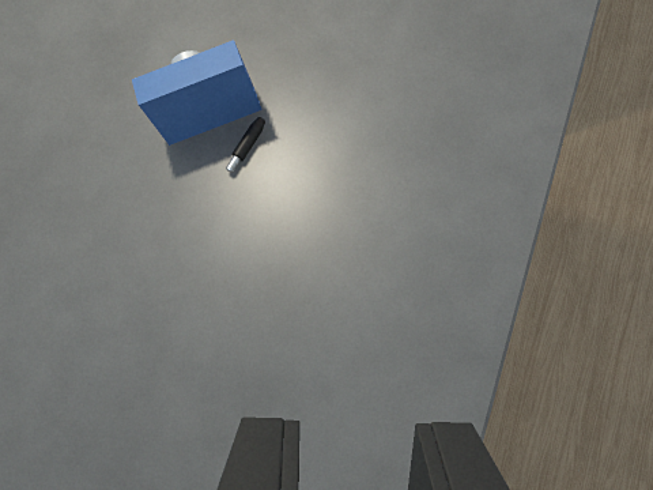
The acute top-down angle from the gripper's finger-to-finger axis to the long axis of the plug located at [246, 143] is 61 deg.
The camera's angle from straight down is 22 deg.
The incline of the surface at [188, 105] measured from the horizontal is 90 deg.
